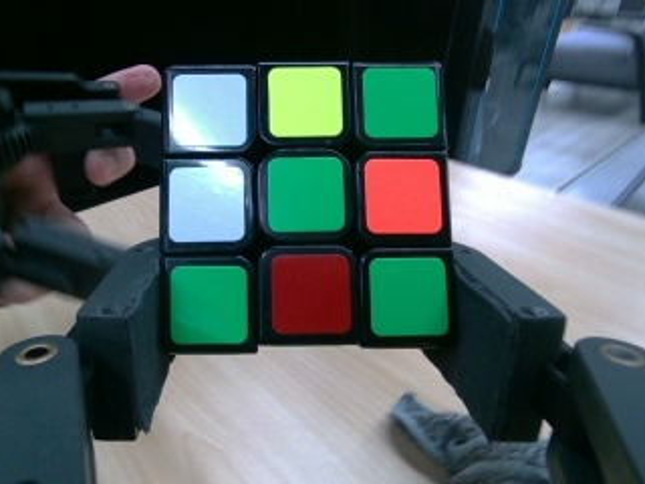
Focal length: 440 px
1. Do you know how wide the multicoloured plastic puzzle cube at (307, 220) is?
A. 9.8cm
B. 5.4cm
B
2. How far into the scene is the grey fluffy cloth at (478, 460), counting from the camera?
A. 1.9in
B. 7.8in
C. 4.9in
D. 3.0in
B
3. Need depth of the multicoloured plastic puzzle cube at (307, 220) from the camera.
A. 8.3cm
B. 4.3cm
A
